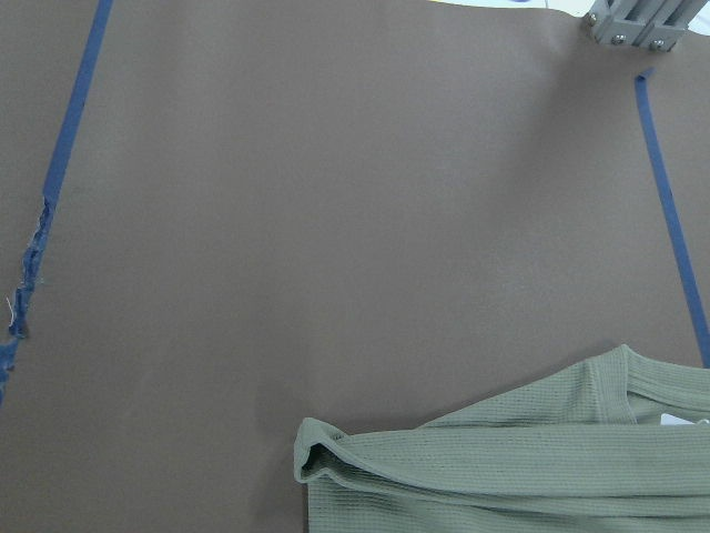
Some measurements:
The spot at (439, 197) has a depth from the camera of 335 millimeters.
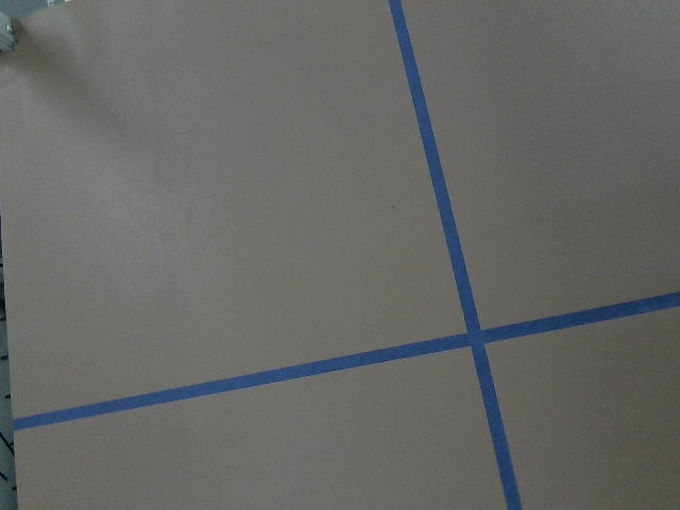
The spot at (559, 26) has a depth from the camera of 393 millimeters.
